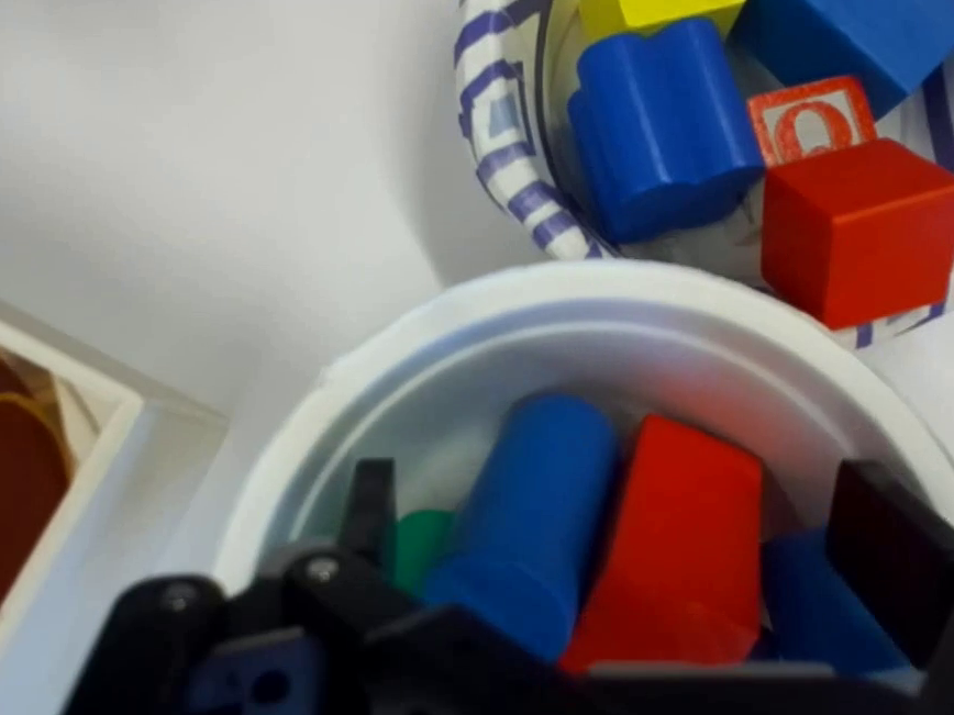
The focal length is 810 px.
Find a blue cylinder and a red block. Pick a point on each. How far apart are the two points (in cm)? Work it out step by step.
Blue cylinder: at (535, 495), depth ≈ 15.7 cm
Red block: at (684, 527), depth ≈ 15.8 cm
Difference across the image ≈ 3.0 cm
Depth difference = 15.8 - 15.7 = 0.1 cm
Straight-line distance = √(difference across the image² + depth difference²) = √(3.0² + 0.1²) = 3.0 cm
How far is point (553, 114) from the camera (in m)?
0.221
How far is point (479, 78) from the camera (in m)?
0.190
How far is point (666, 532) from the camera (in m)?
0.157
